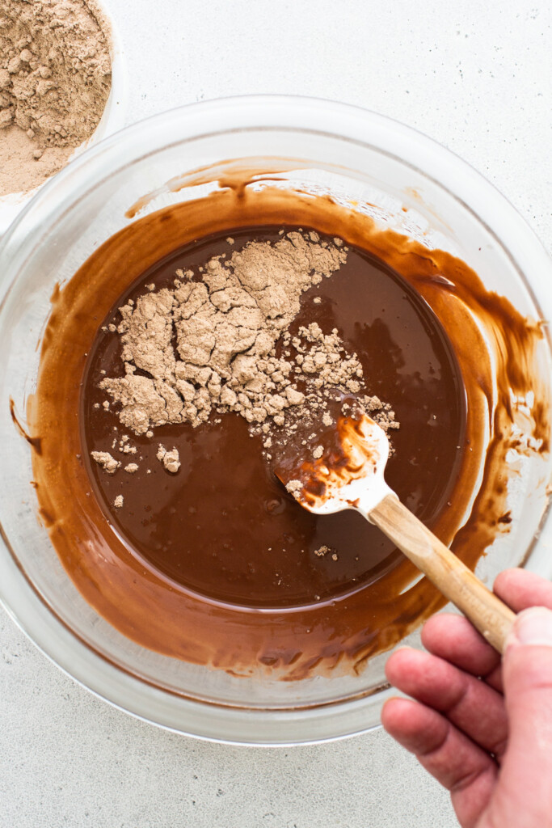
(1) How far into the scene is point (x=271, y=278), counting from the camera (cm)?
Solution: 36.3 cm
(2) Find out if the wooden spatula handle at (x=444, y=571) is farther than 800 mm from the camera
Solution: no
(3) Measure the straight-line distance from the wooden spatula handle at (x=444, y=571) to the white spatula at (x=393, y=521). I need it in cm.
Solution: 3.5 cm
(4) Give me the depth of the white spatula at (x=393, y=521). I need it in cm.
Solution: 33.7 cm
